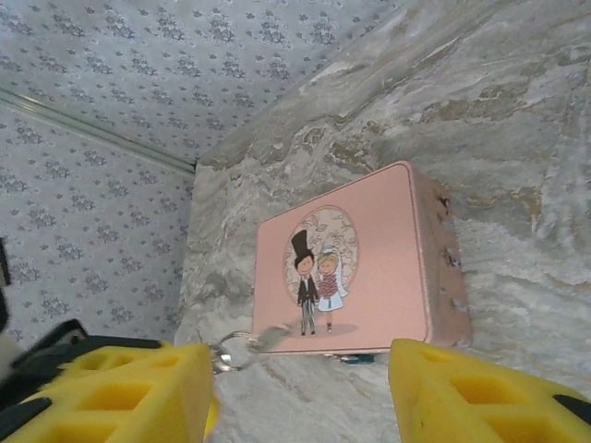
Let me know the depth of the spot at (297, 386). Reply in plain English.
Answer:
Judging by eye, the spot at (297, 386) is 0.492 meters from the camera.
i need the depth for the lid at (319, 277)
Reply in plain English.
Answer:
In camera coordinates, the lid at (319, 277) has a depth of 0.399 meters.
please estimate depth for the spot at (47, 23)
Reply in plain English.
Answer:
The picture puts the spot at (47, 23) at a depth of 0.611 meters.
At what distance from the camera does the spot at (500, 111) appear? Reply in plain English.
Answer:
The camera sees the spot at (500, 111) at a depth of 0.384 meters.
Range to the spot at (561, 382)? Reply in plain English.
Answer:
In this image, the depth of the spot at (561, 382) is roughly 0.288 meters.
